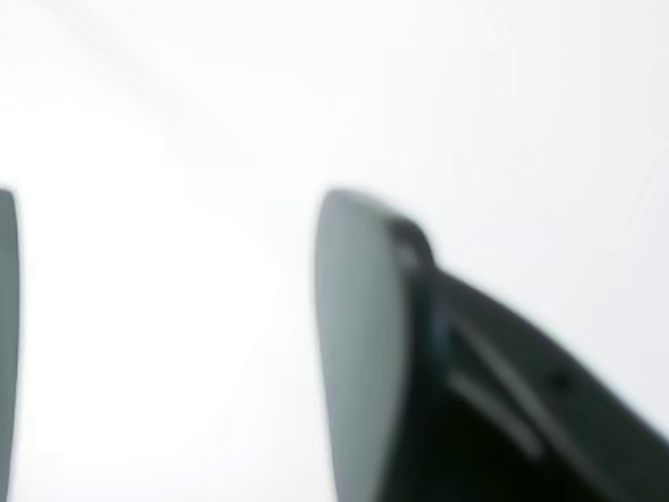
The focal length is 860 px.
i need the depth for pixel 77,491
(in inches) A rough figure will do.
about 8 inches
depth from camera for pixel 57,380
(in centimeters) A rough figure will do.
about 23 centimeters
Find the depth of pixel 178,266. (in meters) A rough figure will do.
about 0.26 meters
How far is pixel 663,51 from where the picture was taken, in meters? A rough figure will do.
about 0.37 meters
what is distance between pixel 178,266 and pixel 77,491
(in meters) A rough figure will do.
about 0.08 meters
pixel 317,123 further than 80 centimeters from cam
no
